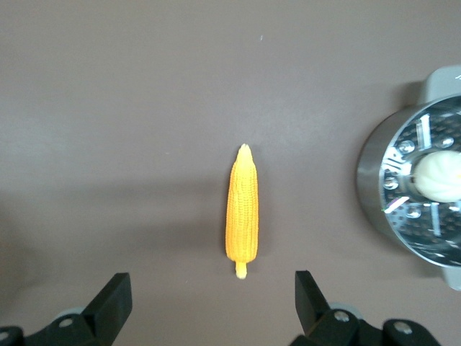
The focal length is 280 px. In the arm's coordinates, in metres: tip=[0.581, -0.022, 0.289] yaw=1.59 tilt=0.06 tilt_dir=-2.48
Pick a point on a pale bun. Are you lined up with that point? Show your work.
Pale bun: pixel (439, 177)
Where the gripper would land: (230, 202)
Offset right in the picture ≈ 0.305 m
Offset up in the picture ≈ 0.035 m
Picture right, in the arm's axes = (cos(yaw), sin(yaw)) = (cos(1.59), sin(1.59)) = (-0.019, 1.000)
Picture up, in the arm's axes = (-sin(yaw), cos(yaw)) = (-1.000, -0.019)
Move = offset right · picture right + offset up · picture up = 0.305 · (-0.019, 1.000) + 0.035 · (-1.000, -0.019) = (-0.041, 0.304) m
Target = tip + move = (0.581, -0.022) + (-0.041, 0.304) = (0.540, 0.282) m
Length of the move = √((-0.041)² + 0.304²) = 0.307 m
Lined up (within 0.02 m)? 0.307 ≥ 0.02, so no
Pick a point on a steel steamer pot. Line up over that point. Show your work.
Steel steamer pot: pixel (371, 183)
Where the gripper would land: (230, 202)
Offset right in the picture ≈ 0.202 m
Offset up in the picture ≈ 0.029 m
Picture right, in the arm's axes = (cos(yaw), sin(yaw)) = (cos(1.59), sin(1.59)) = (-0.019, 1.000)
Picture up, in the arm's axes = (-sin(yaw), cos(yaw)) = (-1.000, -0.019)
Move = offset right · picture right + offset up · picture up = 0.202 · (-0.019, 1.000) + 0.029 · (-1.000, -0.019) = (-0.033, 0.201) m
Target = tip + move = (0.581, -0.022) + (-0.033, 0.201) = (0.548, 0.179) m
Length of the move = √((-0.033)² + 0.201²) = 0.204 m
Lined up already (within 0.02 m)? 0.204 ≥ 0.02, so no
